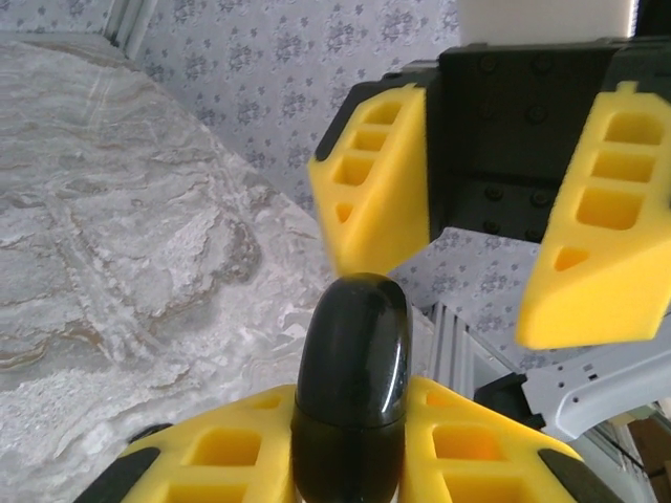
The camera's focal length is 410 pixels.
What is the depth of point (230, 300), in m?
0.460
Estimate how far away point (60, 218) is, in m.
0.393
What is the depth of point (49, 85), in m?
0.500
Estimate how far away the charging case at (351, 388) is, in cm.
7.2
